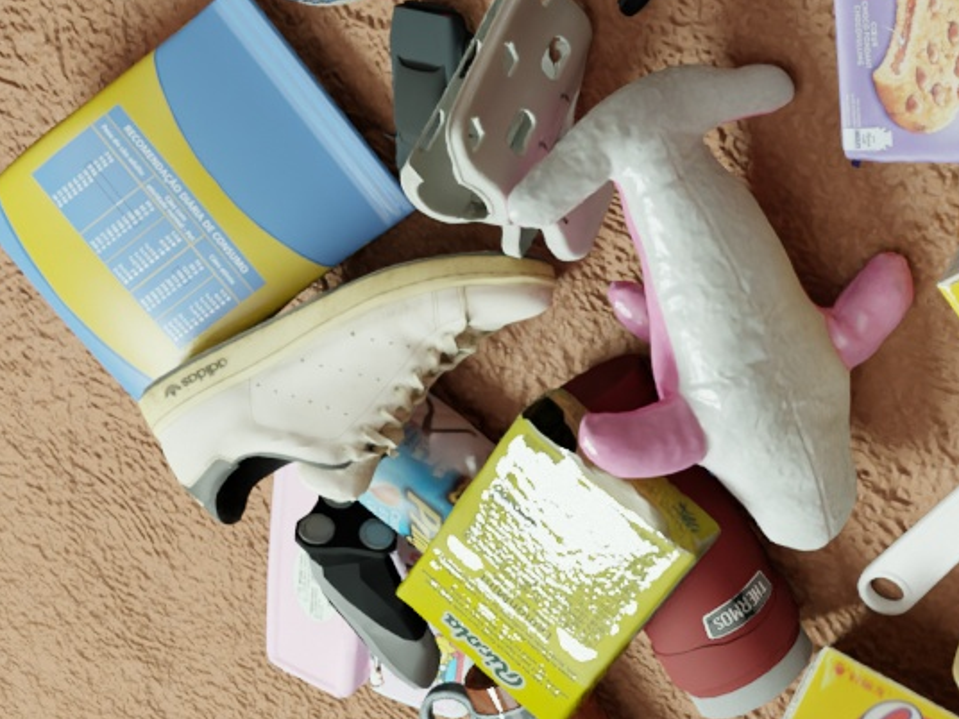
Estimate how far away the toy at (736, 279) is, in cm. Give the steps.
Opposite edges: (776, 65), (776, 545)
True size across the line of sight ≈ 24.4 cm
Size in the image = 545 - 65 = 480 px
Focal length ≈ 1640 px
Distance = focal length * true size / size in the image = 1640 * 24.4 / 480 = 83.4 cm
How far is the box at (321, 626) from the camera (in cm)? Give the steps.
Opposite edges: (285, 467), (417, 707)
True size across the line of sight ≈ 17.8 cm
Size in the image = sqrt((417 - 285)^2 + (707 - 467)^2) = 274 px
Distance = focal length * true size / size in the image = 1640 * 17.8 / 274 = 106.5 cm
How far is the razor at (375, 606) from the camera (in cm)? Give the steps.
Opposite edges: (326, 499), (425, 689)
True size across the line of sight ≈ 13.3 cm
Size in the image = sqrt((425 - 326)^2 + (689 - 499)^2) = 214 px
Distance = focal length * true size / size in the image = 1640 * 13.3 / 214 = 101.9 cm
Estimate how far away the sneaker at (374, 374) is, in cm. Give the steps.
Opposite edges: (171, 471), (555, 279)
True size across the line of sight ≈ 23.3 cm
Size in the image = sqrt((555 - 171)^2 + (471 - 279)^2) = 429 px
Distance = focal length * true size / size in the image = 1640 * 23.3 / 429 = 89.1 cm
